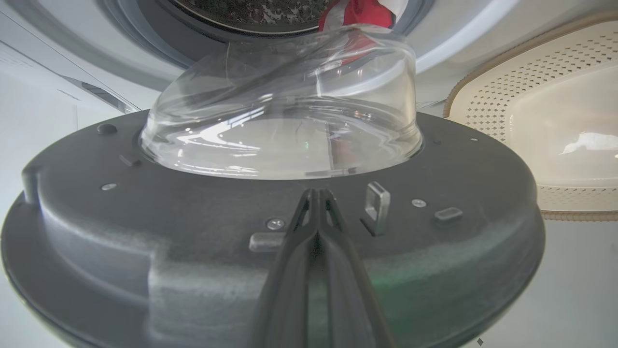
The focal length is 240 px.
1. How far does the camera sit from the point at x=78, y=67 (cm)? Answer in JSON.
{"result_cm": 26.0}
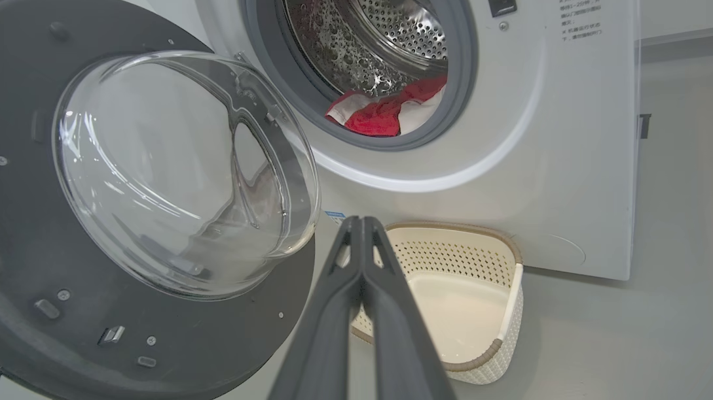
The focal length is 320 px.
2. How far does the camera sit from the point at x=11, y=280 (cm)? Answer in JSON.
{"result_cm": 18.0}
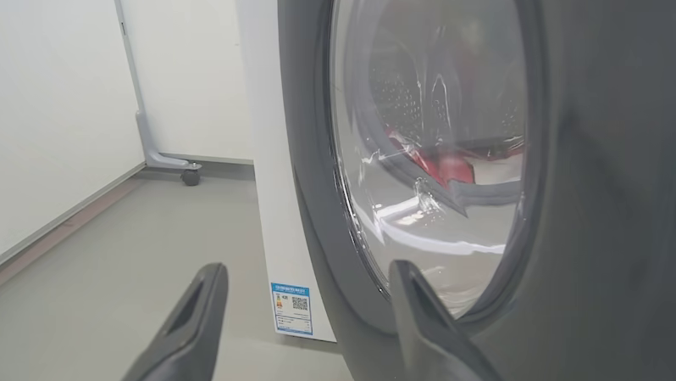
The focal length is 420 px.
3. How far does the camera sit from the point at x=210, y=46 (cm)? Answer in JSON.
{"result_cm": 101.3}
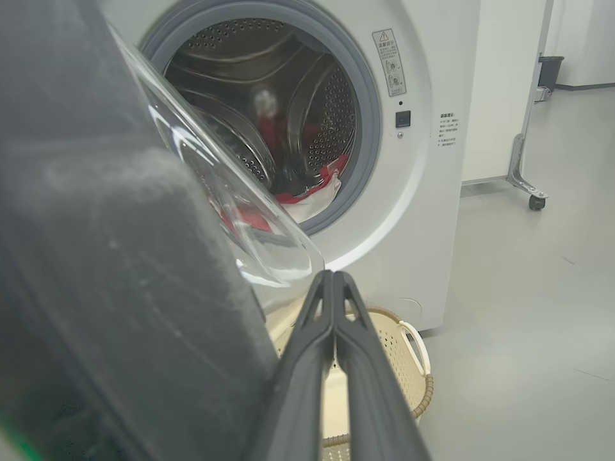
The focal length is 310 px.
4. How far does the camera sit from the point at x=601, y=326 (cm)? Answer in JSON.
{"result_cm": 68.8}
